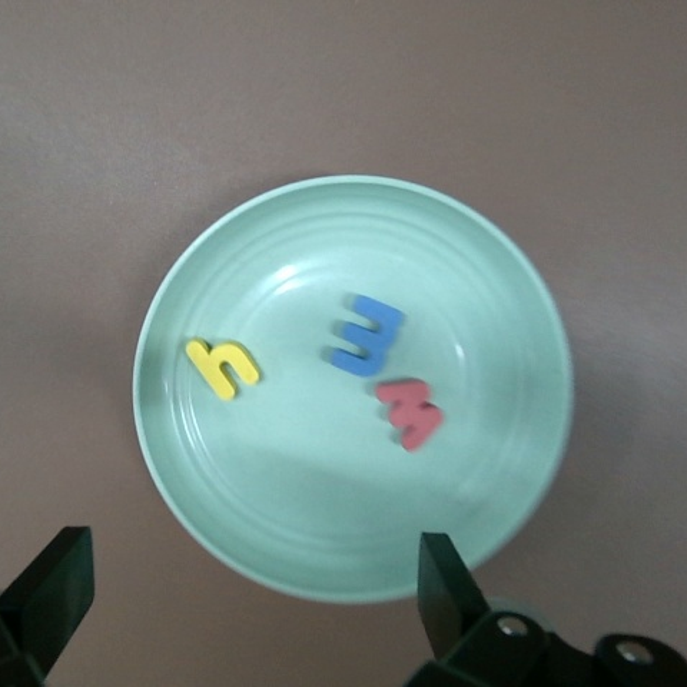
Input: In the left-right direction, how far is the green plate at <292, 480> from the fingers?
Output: 1 centimeter right.
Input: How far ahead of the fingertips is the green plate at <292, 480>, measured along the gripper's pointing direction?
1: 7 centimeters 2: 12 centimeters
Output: 2
